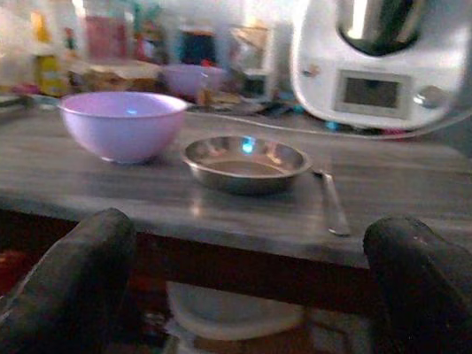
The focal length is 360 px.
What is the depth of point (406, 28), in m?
0.583
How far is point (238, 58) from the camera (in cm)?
78.5
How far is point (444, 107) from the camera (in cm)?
56.8
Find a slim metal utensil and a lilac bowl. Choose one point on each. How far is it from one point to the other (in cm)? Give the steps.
Slim metal utensil: pixel (335, 216), depth ~ 32.4 cm
Lilac bowl: pixel (125, 127), depth ~ 34.7 cm
Offset in the image plane ~ 21.4 cm
Depth offset = 34.7 - 32.4 = 2.3 cm
Total distance = sqrt(offset in the image plane**2 + depth offset**2) = sqrt(21.4**2 + 2.3**2) = 21.5 cm
